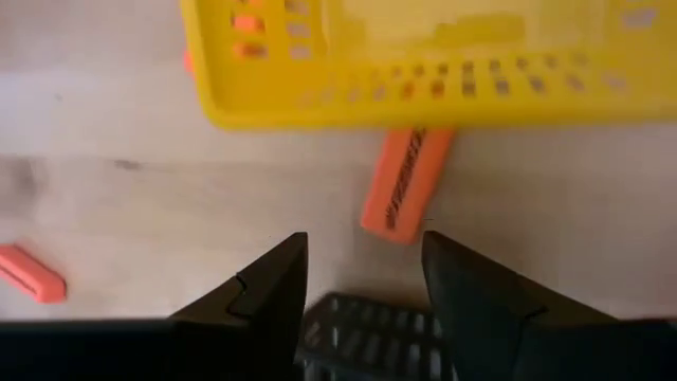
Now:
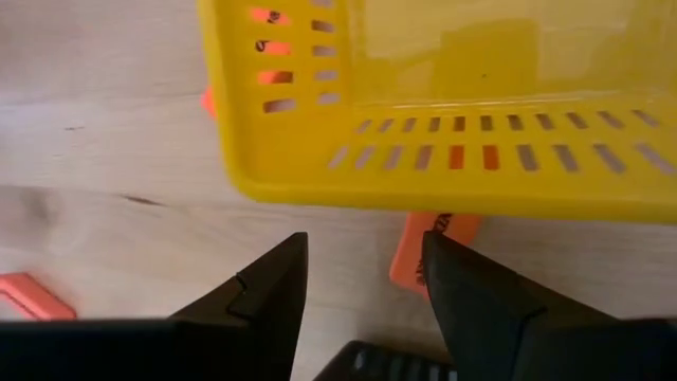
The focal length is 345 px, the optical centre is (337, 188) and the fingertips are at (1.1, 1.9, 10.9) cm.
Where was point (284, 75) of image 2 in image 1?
[256, 25]
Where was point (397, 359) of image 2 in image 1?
[370, 305]
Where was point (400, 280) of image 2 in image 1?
[371, 227]
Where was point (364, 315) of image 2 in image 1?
[340, 267]
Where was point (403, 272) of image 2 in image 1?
[373, 218]
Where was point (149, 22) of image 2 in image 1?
out of view
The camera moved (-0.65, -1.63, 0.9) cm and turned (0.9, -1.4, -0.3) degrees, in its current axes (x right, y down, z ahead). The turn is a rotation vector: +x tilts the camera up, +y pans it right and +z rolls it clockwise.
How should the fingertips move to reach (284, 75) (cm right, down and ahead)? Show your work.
In image 1: (256, 25)
Lens distortion: small
With the camera's turn undone = (256, 25) rotated by (-0.9, 1.4, 0.3) degrees = (266, 32)
Shift in y = 32 - 75 = -43 px
Pixels from centre = 32 - 188 = -156 px
Depth = (focal length · move down - pixels from centre · move ahead) / shift = (345 · (-1.63) - (-156) · 0.9) / (-43) = (-562.35 - (-140.4)) / (-43) = -421.95 / (-43) = 9.8 cm
Right of the camera = (x - centre x) · depth / focal length = (284 - 337) · 9.8 / 345 = -1.5 cm
Down from the camera = (y - centre y) · depth / focal length = (75 - 188) · 9.8 / 345 = -3.2 cm
From the fingertips = (right, down, depth) - fingertips = (-1.5, -3.2, 9.8) - (1.1, 1.9, 10.9) = (-2.6, -5.1, -1.1) cm
Between the fingers? no
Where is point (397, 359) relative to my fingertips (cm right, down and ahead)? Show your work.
In image 1: (370, 305)
Lens distortion: small
With the camera's turn undone = (370, 305) rotated by (-0.9, 1.4, 0.3) degrees = (378, 312)
Shift in y = 312 - 359 = -47 px
Pixels from centre = 312 - 188 = 124 px
Depth = (focal length · move down - pixels from centre · move ahead) / shift = (345 · (-1.63) - 124 · 0.9) / (-47) = (-562.35 - 111.6) / (-47) = -673.95 / (-47) = 14.3 cm
Right of the camera = (x - centre x) · depth / focal length = (397 - 337) · 14.3 / 345 = 2.5 cm
Down from the camera = (y - centre y) · depth / focal length = (359 - 188) · 14.3 / 345 = 7.1 cm
From the fingertips = (right, down, depth) - fingertips = (2.5, 7.1, 14.3) - (1.1, 1.9, 10.9) = (1.4, 5.2, 3.4) cm
Between the fingers? no
